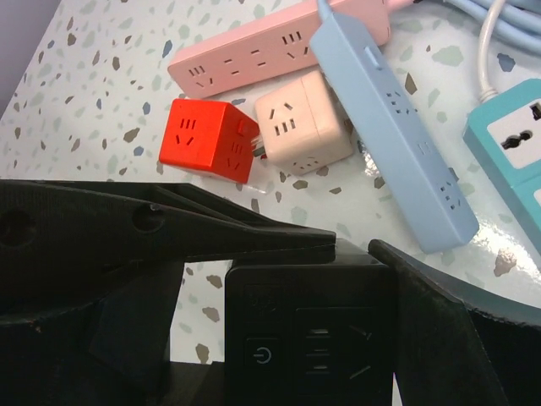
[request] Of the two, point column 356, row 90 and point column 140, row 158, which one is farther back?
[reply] point column 140, row 158
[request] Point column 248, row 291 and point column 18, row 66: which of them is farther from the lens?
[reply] point column 18, row 66
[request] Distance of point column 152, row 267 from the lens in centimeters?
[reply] ~11.1 cm
